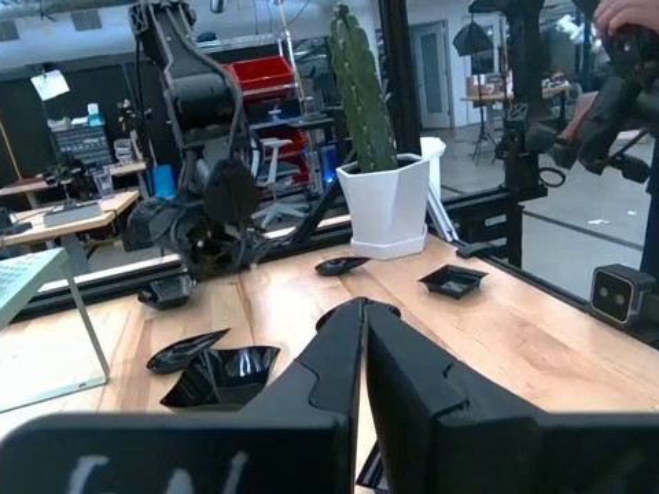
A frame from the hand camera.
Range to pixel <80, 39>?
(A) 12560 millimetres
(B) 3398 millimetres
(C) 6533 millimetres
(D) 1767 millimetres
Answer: (B)
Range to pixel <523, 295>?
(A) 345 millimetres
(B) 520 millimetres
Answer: (B)
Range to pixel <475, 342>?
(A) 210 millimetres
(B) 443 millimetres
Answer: (B)
